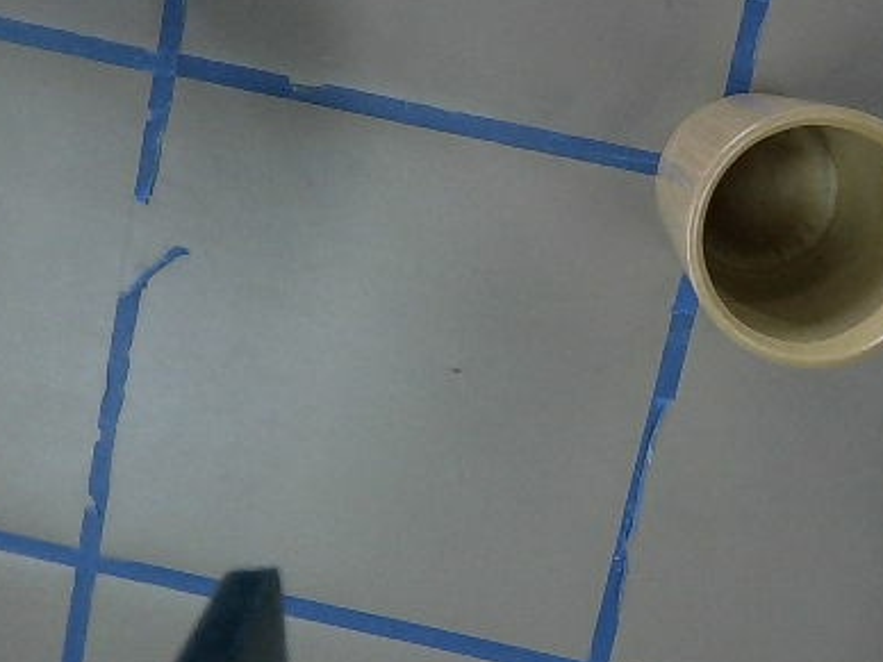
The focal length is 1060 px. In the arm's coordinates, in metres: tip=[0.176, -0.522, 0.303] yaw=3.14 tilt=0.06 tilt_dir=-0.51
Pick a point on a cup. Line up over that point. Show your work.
Cup: pixel (802, 210)
Going straight down, the gripper lands at: (589, 280)
Offset right in the image ≈ 0.089 m
Offset up in the image ≈ 0.030 m
Image right, in the arm's axes = (cos(yaw), sin(yaw)) = (cos(3.14), sin(3.14)) = (-1.000, 0.002)
Image up, in the arm's axes = (-sin(yaw), cos(yaw)) = (-0.002, -1.000)
Move = offset right × image right + offset up × image up = 0.089 × (-1.000, 0.002) + 0.030 × (-0.002, -1.000) = (-0.089, -0.030) m
Target = tip + move = (0.176, -0.522) + (-0.089, -0.030) = (0.087, -0.552) m
Distance to move = √((-0.089)² + (-0.030)²) = 0.094 m
Lined up to begin with (within 0.02 m)? 0.094 ≥ 0.02, so no
